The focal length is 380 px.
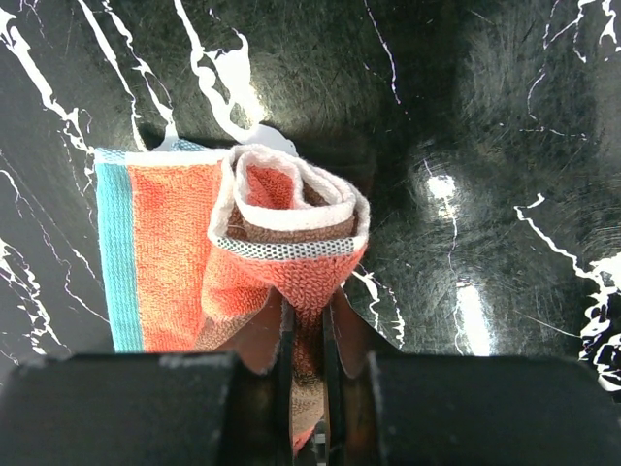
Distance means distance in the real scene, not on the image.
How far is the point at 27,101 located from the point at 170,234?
0.079 metres

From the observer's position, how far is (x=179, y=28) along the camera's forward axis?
128 millimetres

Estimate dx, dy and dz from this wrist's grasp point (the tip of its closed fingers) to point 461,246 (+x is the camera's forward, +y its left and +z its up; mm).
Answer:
(4, -61, 16)

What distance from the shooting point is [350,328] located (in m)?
0.093

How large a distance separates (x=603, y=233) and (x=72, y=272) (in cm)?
24.7

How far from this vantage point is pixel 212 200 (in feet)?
0.488

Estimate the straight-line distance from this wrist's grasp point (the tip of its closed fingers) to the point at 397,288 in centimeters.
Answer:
4.4

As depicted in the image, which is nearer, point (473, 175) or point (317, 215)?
point (317, 215)

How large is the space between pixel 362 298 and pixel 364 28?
0.111m

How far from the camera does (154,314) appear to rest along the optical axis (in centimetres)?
17.2

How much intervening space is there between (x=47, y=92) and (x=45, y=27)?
0.024 metres

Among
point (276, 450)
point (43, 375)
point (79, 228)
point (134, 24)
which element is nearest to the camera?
point (43, 375)

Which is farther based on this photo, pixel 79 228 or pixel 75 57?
pixel 79 228

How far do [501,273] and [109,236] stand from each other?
6.38 inches

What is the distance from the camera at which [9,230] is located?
194 mm

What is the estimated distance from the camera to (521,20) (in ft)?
0.363

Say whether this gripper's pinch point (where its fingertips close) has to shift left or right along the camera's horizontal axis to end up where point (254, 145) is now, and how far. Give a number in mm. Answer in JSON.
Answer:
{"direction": "left", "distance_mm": 19}

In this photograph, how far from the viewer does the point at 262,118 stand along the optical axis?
0.140m

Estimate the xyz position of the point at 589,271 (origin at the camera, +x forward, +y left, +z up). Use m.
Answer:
(0.149, -0.109, -0.014)

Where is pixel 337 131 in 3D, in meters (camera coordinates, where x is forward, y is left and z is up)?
(0.138, -0.008, 0.038)

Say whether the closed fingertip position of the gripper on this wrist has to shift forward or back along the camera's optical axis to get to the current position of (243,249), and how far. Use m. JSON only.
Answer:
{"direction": "back", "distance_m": 0.040}

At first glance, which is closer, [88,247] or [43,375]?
[43,375]

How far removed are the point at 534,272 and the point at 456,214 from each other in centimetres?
4.3

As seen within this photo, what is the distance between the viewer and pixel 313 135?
14.0 centimetres

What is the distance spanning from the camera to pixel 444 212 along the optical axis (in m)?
0.147

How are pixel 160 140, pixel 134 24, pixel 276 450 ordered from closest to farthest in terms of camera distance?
pixel 276 450 < pixel 134 24 < pixel 160 140

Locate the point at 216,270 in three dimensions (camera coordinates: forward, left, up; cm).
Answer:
(14.6, 3.7, -1.3)
